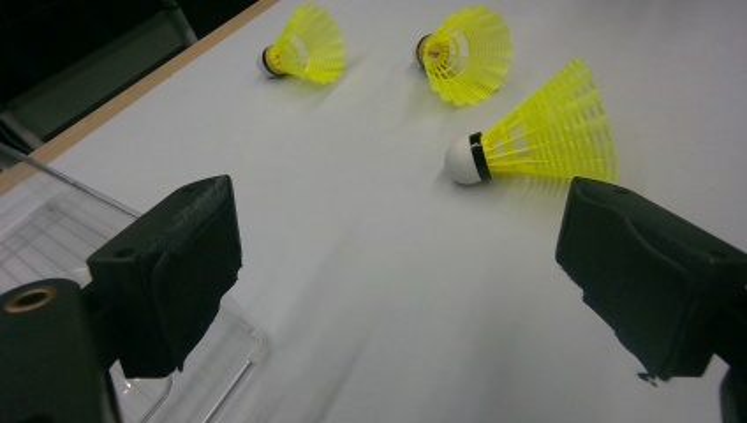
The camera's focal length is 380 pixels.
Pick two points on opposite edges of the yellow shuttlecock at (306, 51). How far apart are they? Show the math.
Actual size ~ 5.9 cm
Endpoints: (282, 32), (337, 76)
Size in pixels = sqrt((337 - 282)**2 + (76 - 32)**2) = 70 px
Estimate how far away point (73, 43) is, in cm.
143.4
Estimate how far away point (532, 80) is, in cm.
28.1
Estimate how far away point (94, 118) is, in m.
0.440
